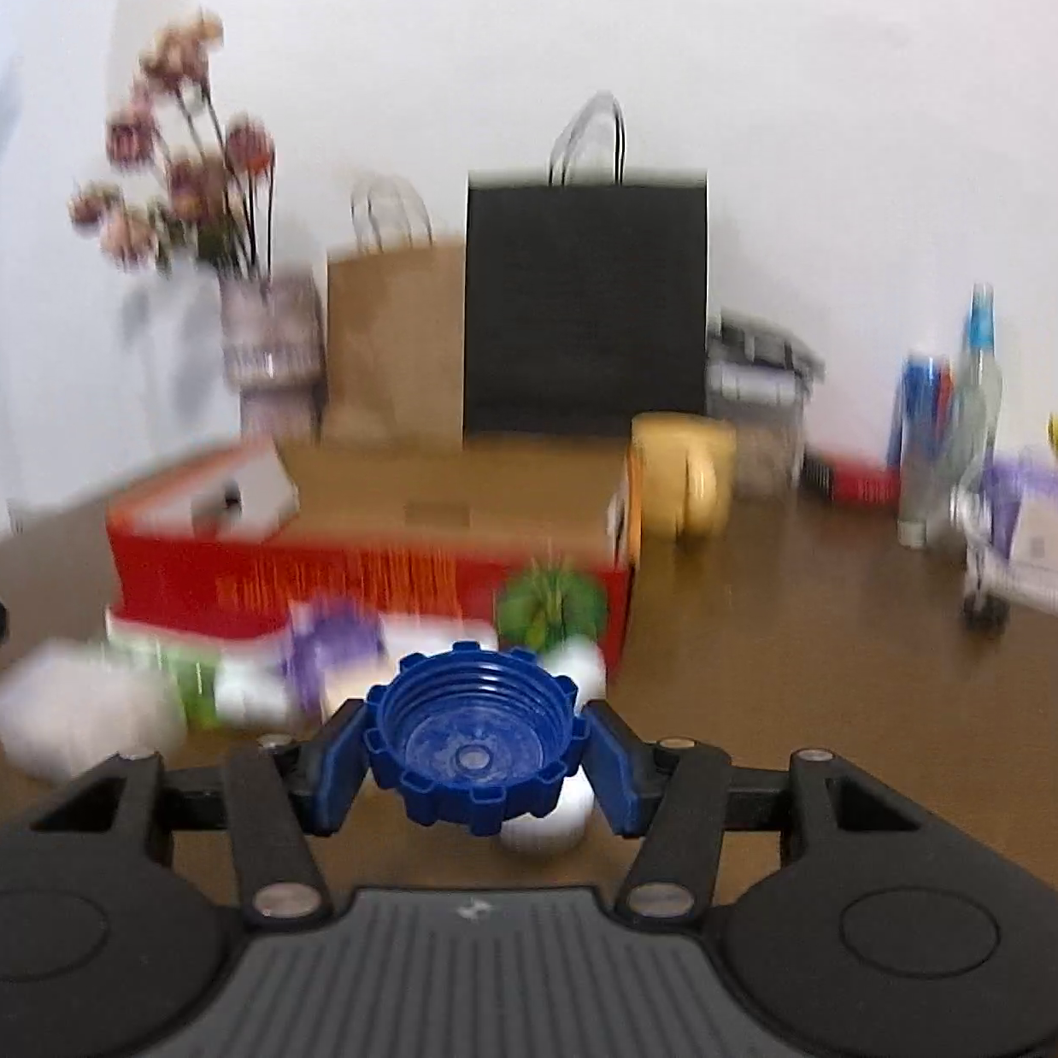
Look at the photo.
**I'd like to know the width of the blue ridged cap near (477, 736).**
0.044 m, roughly.

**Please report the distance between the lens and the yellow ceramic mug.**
The camera is 0.497 m from the yellow ceramic mug.

